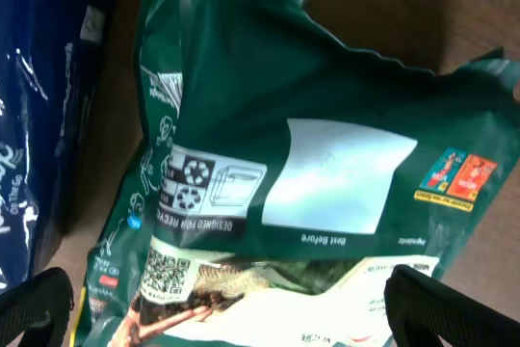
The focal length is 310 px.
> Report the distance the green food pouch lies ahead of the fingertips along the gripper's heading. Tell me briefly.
1.4 inches ahead.
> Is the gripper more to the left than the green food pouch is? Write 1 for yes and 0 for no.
1
